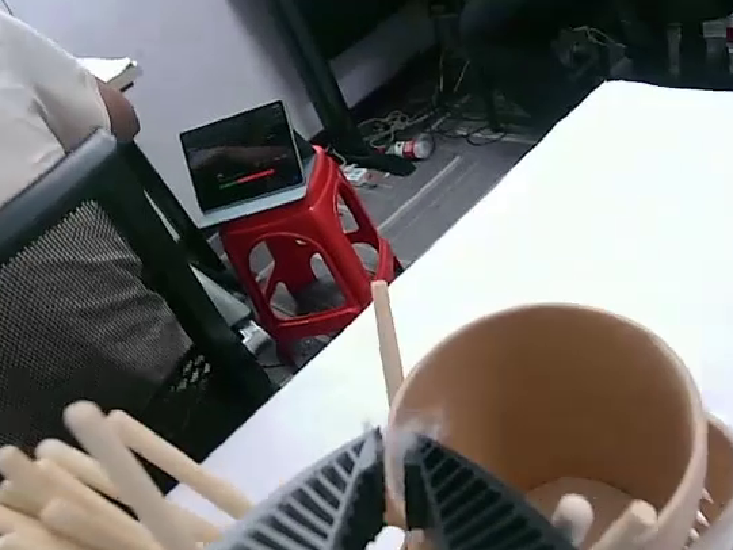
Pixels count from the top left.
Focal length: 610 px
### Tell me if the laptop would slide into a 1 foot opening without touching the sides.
Yes.

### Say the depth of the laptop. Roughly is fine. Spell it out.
Four feet.

